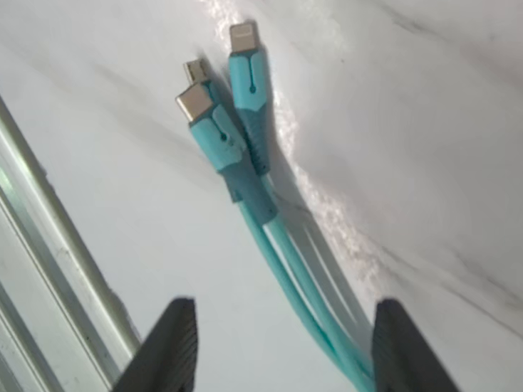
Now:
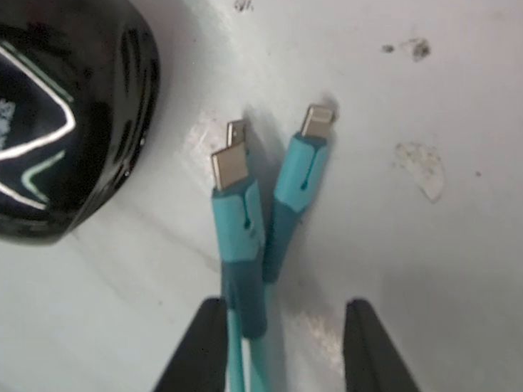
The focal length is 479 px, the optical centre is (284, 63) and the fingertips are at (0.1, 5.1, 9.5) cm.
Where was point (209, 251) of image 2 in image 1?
[398, 8]
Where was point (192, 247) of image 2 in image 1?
[381, 4]
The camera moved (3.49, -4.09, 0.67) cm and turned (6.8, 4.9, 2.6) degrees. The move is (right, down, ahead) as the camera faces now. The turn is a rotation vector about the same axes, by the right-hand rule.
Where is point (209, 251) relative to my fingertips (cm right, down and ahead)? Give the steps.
Same point in image 1: (398, 8)
Lens distortion: small, but non-square pixels can throw off triangulation
Depth ≈ 11.3 cm
Right of the camera ≈ -1.8 cm
Down from the camera ≈ 4.1 cm
From the fingertips = (right, down, depth) − fingertips = (-1.8, 4.1, 11.3) − (0.1, 5.1, 9.5) = (-1.9, -1.0, 1.8) cm
If I closed now, would that point be between the fingertips? no
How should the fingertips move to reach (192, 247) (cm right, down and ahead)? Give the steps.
Same point in image 1: (381, 4)
Lens distortion: small, but non-square pixels can throw off triangulation
Depth ≈ 11.4 cm
Right of the camera ≈ -2.2 cm
Down from the camera ≈ 4.1 cm
From the fingertips = (right, down, depth) − fingertips = (-2.2, 4.1, 11.4) − (0.1, 5.1, 9.5) = (-2.3, -1.0, 1.9) cm
If I closed now, would that point be between the fingertips? no
